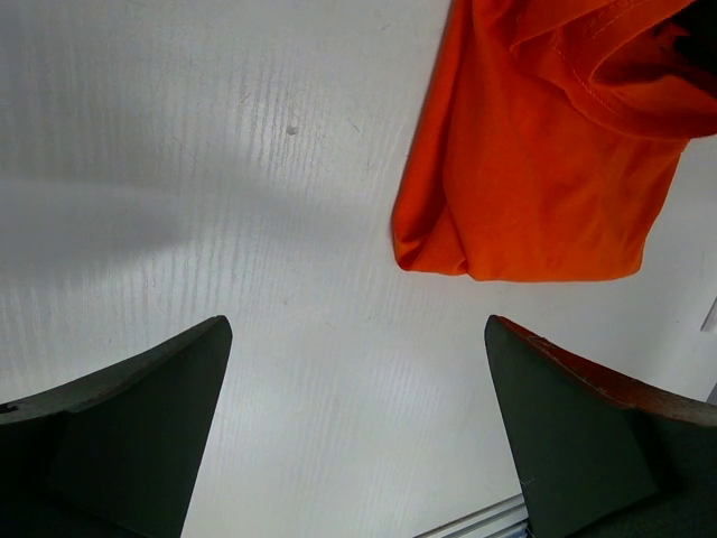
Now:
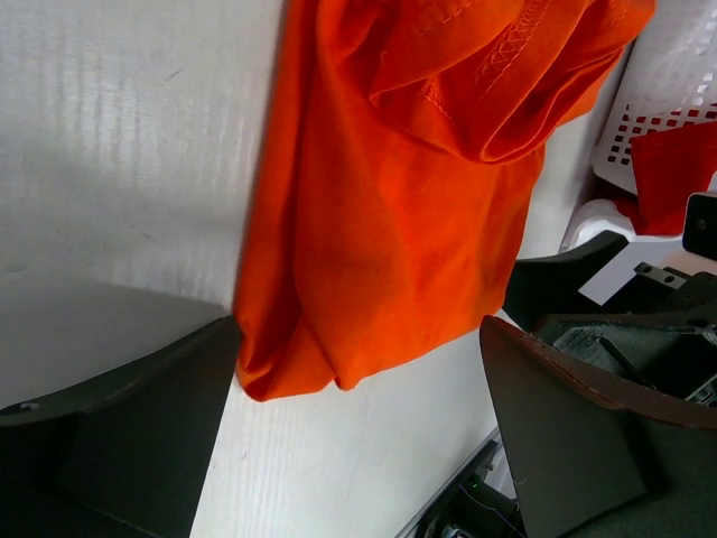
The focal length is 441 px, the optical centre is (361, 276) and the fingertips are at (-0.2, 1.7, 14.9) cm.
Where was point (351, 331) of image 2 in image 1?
[481, 222]
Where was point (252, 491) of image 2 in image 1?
[391, 358]
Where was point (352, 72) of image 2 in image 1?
[498, 33]
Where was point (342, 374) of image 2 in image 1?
[470, 258]
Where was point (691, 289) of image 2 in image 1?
out of view
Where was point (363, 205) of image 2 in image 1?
[498, 125]
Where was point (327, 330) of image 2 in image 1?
[462, 216]
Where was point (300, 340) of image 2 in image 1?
[442, 226]
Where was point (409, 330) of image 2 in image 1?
[532, 242]
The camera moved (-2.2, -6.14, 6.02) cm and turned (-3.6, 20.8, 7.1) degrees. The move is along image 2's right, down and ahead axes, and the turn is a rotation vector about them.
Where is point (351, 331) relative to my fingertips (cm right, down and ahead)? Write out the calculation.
In image 1: (481, 222)
Lens distortion: small
With the camera's turn undone = (481, 222) rotated by (3.6, -20.8, -7.1) degrees = (310, 191)
Shift in y = 191 - 331 = -140 px
Pixels from centre = 191 - 276 = -85 px
Depth = (focal length * move down - pixels from centre * move ahead) / shift = (441 * (-6.14) - (-85) * 6.02) / (-140) = (-2707.74 - (-511.7)) / (-140) = -2196.04 / (-140) = 15.7 cm
Right of the camera = (x - centre x) * depth / focal length = (351 - 361) * 15.7 / 441 = -0.4 cm
Down from the camera = (y - centre y) * depth / focal length = (331 - 276) * 15.7 / 441 = 2.0 cm
From the fingertips = (right, down, depth) - fingertips = (-0.4, 2.0, 15.7) - (-0.2, 1.7, 14.9) = (-0.2, 0.3, 0.8) cm
Would closing now pinch that exact spot? yes
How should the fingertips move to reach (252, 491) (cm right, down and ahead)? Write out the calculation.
In image 1: (391, 358)
Lens distortion: small
With the camera's turn undone = (391, 358) rotated by (3.6, -20.8, -7.1) degrees = (237, 338)
Shift in y = 338 - 491 = -153 px
Pixels from centre = 338 - 276 = 62 px
Depth = (focal length * move down - pixels from centre * move ahead) / shift = (441 * (-6.14) - 62 * 6.02) / (-153) = (-2707.74 - 373.24) / (-153) = -3080.98 / (-153) = 20.1 cm
Right of the camera = (x - centre x) * depth / focal length = (252 - 361) * 20.1 / 441 = -5.0 cm
Down from the camera = (y - centre y) * depth / focal length = (491 - 276) * 20.1 / 441 = 9.8 cm
From the fingertips = (right, down, depth) - fingertips = (-5.0, 9.8, 20.1) - (-0.2, 1.7, 14.9) = (-4.8, 8.1, 5.2) cm
Would closing now pinch that exact spot? no
